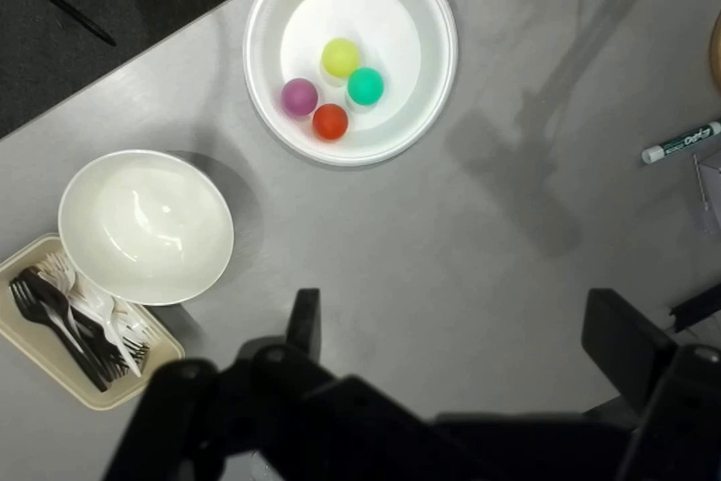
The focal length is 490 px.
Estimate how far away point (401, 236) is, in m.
0.626
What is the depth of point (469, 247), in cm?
64.2
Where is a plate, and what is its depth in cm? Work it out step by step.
Location: (393, 127)
Opposite edges: (246, 83), (452, 83)
Span in pixels = 452 − 246 = 206 px
Real span ≈ 22.2 cm
Depth = focal length × real span ÷ span in pixels = 490 × 22.2 ÷ 206 = 52.8 cm
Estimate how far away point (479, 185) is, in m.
0.608
